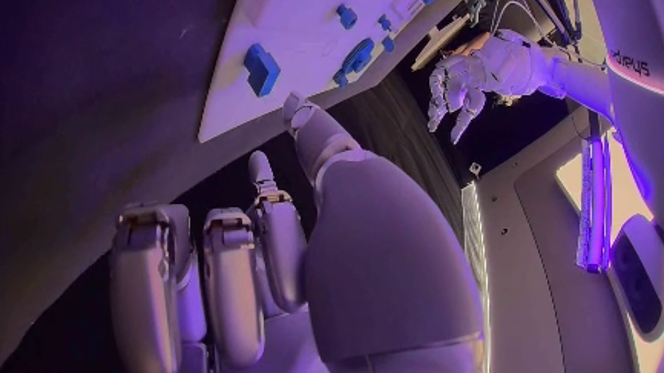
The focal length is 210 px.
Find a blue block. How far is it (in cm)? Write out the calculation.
Position in the image: (262, 69)
Endpoints: (248, 51), (272, 87)
Span in pixels = √((272 - 248)² + (87 - 51)²) = 43 px
True span ≈ 2.9 cm
Distance from the camera = focal length · true span / span in pixels = 210 · 2.9 / 43 = 14.2 cm
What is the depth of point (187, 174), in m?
0.220
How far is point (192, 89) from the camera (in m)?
0.125
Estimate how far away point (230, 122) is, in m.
0.203
